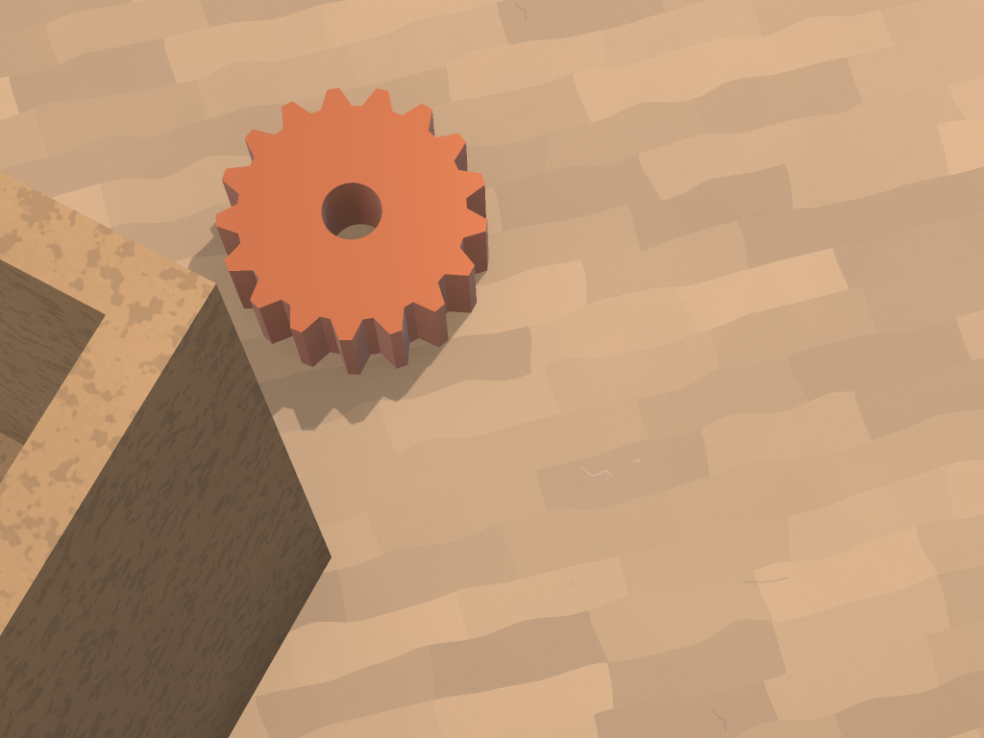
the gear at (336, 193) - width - 0.056 m
